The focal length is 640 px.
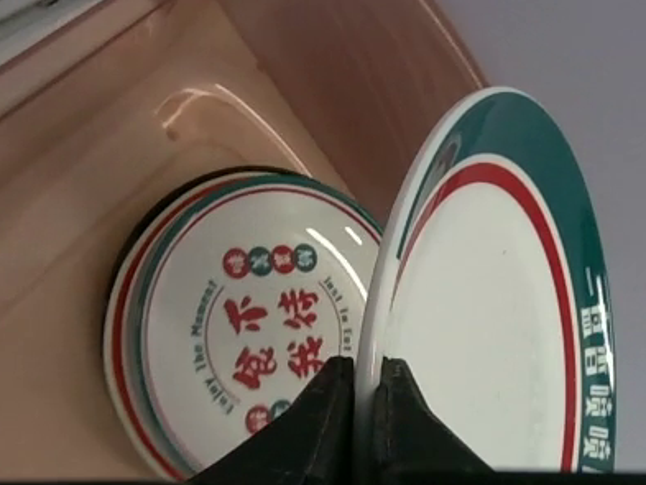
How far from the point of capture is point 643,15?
307 mm

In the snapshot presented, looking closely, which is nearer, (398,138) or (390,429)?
(390,429)

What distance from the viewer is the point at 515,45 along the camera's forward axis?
359 millimetres

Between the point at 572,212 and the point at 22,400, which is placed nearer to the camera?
the point at 572,212

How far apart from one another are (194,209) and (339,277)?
0.338ft

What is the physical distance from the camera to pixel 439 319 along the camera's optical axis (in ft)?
0.618

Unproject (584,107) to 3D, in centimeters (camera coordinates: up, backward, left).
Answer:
(7.6, -35.6, -14.7)

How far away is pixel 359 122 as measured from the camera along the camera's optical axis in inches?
17.41

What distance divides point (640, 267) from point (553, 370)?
194 millimetres

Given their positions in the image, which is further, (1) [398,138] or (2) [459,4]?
(1) [398,138]

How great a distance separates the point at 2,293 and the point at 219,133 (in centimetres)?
17.1

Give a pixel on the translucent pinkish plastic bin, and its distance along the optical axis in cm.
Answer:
(41,209), 38.2 cm

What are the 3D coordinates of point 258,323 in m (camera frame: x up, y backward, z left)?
(-0.048, -0.386, 0.038)

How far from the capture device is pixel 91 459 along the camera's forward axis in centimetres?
37.1

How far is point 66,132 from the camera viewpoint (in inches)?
15.65

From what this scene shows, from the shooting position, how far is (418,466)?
80 mm

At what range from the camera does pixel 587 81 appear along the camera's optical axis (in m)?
0.345

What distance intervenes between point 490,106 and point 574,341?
11.6cm
